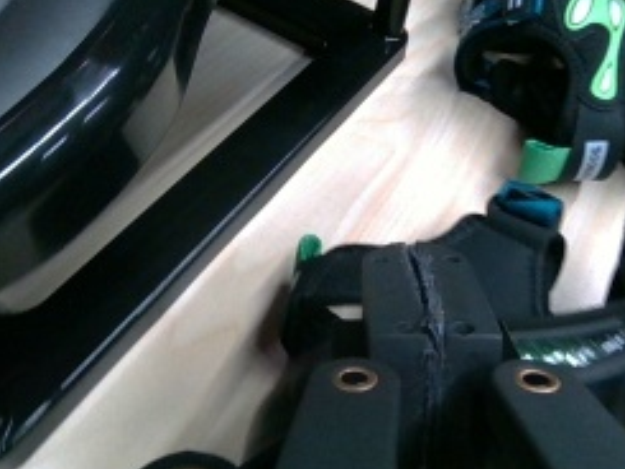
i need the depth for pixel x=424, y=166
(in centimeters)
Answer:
25.4 centimeters or so.
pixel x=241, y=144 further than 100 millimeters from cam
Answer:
Yes.
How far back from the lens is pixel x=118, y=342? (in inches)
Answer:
It's roughly 7.3 inches from the lens.
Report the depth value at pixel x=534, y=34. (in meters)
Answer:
Somewhere near 0.234 meters.
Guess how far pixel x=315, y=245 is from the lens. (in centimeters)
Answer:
Its depth is about 22.0 centimeters.
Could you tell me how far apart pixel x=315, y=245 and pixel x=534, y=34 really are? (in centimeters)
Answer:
Roughly 13.2 centimeters in a straight line.
